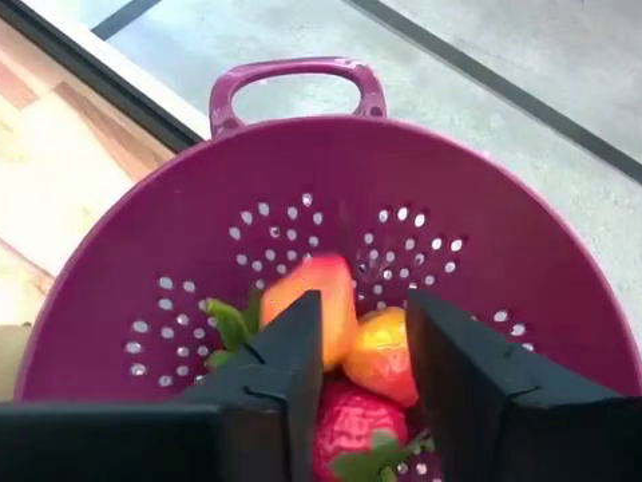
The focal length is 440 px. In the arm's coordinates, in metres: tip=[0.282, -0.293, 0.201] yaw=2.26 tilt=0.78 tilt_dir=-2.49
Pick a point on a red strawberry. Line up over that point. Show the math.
Red strawberry: at (355, 422)
Where the gripper would land: (360, 340)
Error right in the image ≈ -0.002 m
Error up in the image ≈ -0.024 m
Image right, in the arm's axes = (cos(yaw), sin(yaw)) = (cos(2.26), sin(2.26)) = (-0.636, 0.772)
Image up, in the arm's axes = (-sin(yaw), cos(yaw)) = (-0.772, -0.636)
Move = error right * image right + error up * image up = -0.002 * (-0.636, 0.772) + (-0.024) * (-0.772, -0.636) = (0.020, 0.014) m
New position = tip + move = (0.282, -0.293) + (0.020, 0.014) = (0.302, -0.279) m
Length of the move = sqrt(0.020^2 + 0.014^2) = 0.024 m
Lined up before moving (within 0.02 m)? 0.024 >= 0.02, so no
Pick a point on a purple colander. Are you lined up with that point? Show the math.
Purple colander: at (549, 268)
Where the gripper would land: (360, 340)
Error right in the image ≈ 0.056 m
Error up in the image ≈ 0.017 m
Image right, in the arm's axes = (cos(yaw), sin(yaw)) = (cos(2.26), sin(2.26)) = (-0.636, 0.772)
Image up, in the arm's axes = (-sin(yaw), cos(yaw)) = (-0.772, -0.636)
Move = error right * image right + error up * image up = 0.056 * (-0.636, 0.772) + 0.017 * (-0.772, -0.636) = (-0.049, 0.032) m
New position = tip + move = (0.282, -0.293) + (-0.049, 0.032) = (0.233, -0.261) m
Length of the move = sqrt((-0.049)^2 + 0.032^2) = 0.059 m
Lined up (within 0.02 m)? 0.059 >= 0.02, so no
